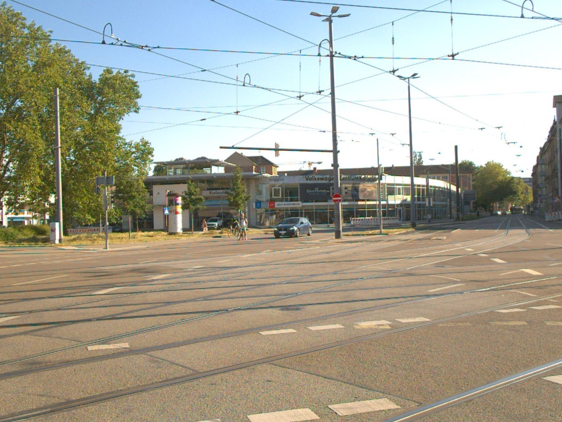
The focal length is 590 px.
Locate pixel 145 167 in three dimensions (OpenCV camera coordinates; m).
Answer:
(-14.46, -4.41, 63.23)

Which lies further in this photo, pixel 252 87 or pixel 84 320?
pixel 252 87

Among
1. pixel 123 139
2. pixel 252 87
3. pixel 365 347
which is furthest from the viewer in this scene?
pixel 123 139

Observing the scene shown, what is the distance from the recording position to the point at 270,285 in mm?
13620

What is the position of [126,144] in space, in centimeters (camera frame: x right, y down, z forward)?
(-1641, -668, 6296)

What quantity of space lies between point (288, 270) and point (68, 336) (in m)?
9.54

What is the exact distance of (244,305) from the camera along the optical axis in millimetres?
10443

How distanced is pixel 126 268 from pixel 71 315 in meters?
9.93

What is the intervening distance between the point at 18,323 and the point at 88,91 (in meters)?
55.8

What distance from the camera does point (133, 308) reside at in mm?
10464

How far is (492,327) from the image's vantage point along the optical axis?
7794mm

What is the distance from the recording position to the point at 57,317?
31.7ft

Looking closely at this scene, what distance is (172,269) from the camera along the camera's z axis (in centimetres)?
1852

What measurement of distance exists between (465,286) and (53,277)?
37.9ft

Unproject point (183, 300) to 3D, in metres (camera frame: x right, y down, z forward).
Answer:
(-1.87, 1.63, 11.39)

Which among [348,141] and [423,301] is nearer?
[423,301]

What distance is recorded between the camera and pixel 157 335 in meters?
7.84

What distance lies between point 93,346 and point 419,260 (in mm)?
13800

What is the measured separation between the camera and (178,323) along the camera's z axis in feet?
28.9

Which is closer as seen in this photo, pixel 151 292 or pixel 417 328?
pixel 417 328

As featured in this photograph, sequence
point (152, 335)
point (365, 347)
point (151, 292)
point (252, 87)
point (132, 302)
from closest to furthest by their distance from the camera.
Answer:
point (365, 347) → point (152, 335) → point (132, 302) → point (151, 292) → point (252, 87)

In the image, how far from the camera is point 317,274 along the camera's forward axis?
1570cm

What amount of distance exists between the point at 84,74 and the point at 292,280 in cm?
5541
